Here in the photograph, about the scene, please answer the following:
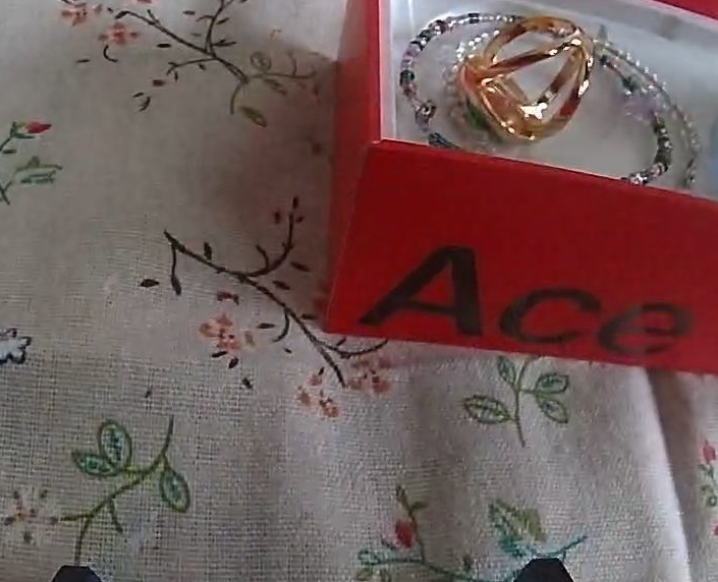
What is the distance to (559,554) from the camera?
13.9cm

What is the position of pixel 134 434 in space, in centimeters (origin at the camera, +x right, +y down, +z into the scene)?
(-4.1, 2.6, 13.1)

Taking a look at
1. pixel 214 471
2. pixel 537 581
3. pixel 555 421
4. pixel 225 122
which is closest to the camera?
pixel 537 581

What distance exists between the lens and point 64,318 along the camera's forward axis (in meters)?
0.14

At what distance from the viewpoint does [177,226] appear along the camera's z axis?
159 millimetres

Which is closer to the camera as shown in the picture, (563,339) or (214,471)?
(214,471)

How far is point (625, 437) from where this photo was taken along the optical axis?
0.16 m

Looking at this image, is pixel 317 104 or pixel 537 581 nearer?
pixel 537 581

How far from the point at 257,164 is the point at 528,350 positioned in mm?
76

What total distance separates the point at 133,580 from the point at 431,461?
0.06 m

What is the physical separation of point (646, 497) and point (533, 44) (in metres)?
0.10

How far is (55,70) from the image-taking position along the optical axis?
0.592 ft

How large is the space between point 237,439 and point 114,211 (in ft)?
0.19

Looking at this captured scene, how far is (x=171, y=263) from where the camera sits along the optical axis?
0.502ft

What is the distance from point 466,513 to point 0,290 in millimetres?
103

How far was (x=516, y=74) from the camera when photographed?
0.511ft

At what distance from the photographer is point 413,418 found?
15.0cm

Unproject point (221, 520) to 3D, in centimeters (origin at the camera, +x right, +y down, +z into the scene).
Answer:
(-2.4, 4.1, 12.8)

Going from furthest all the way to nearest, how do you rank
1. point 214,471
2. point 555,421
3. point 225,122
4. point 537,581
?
point 225,122
point 555,421
point 214,471
point 537,581

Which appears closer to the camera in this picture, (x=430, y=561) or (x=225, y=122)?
(x=430, y=561)

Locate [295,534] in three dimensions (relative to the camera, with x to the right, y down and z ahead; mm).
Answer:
(-11, 44, 130)

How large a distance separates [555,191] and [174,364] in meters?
0.08

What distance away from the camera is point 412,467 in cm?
14.4
